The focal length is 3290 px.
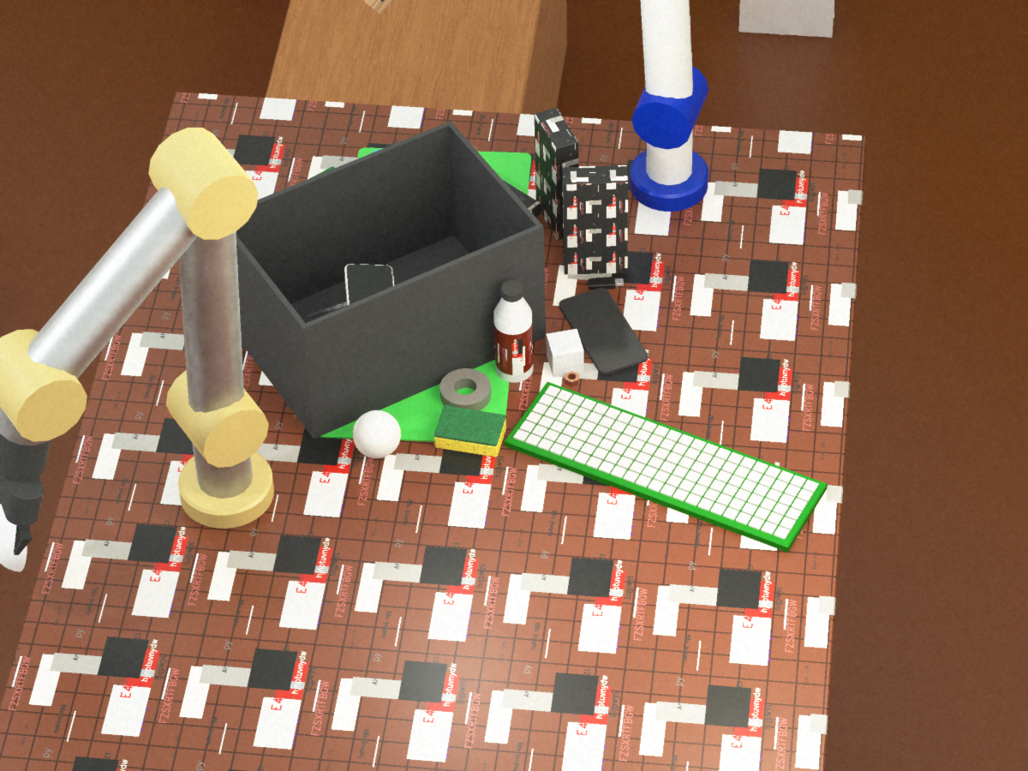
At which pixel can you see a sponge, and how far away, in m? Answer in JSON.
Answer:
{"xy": [470, 431], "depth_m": 4.580}

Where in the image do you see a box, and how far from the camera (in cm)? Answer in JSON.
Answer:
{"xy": [551, 163], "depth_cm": 479.5}

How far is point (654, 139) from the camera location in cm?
483.4

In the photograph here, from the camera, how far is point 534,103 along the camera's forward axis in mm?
6021

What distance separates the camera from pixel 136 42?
663.3 centimetres

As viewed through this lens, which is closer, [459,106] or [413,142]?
[413,142]

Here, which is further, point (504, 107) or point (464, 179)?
point (504, 107)

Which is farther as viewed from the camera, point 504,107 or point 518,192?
point 504,107

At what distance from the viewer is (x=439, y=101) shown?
5809 millimetres

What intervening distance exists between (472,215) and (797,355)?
0.52m

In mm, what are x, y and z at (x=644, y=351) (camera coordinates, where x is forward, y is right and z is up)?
(4711, 187, 48)

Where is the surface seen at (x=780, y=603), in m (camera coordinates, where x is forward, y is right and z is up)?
(4.393, 0.356, -0.291)

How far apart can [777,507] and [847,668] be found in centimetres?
105.9

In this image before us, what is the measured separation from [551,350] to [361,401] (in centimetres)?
28.0

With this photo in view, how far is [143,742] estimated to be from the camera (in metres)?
4.25

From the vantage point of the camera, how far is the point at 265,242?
15.376 ft

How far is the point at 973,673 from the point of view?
17.947 feet

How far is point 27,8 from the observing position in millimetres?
6713

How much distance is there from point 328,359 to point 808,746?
85.9cm
